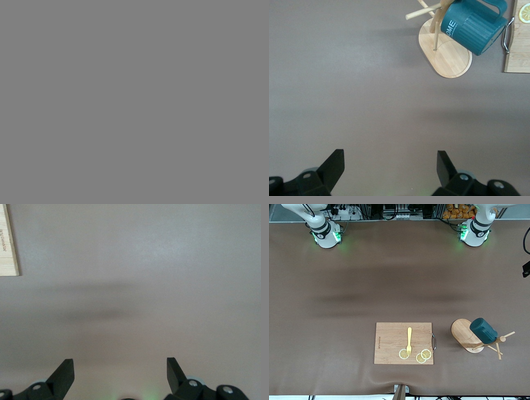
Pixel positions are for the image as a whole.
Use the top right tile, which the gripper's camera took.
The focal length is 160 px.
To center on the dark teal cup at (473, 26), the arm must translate right.
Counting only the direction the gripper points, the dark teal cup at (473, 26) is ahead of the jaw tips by 14cm.
